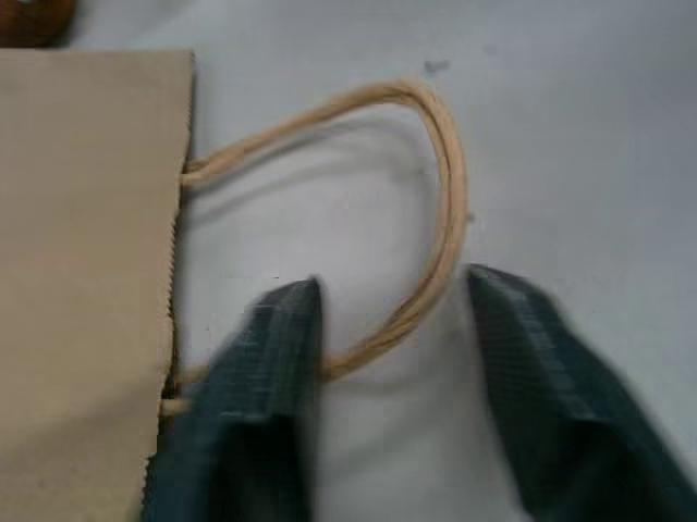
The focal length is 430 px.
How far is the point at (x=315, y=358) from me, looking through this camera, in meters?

0.081 meters

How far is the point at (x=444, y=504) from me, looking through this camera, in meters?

0.082 meters

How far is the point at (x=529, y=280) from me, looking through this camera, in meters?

0.097 meters

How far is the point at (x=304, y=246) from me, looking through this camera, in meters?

0.121 meters

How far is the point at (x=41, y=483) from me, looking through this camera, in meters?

0.089 meters

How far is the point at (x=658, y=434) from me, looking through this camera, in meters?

0.060 meters

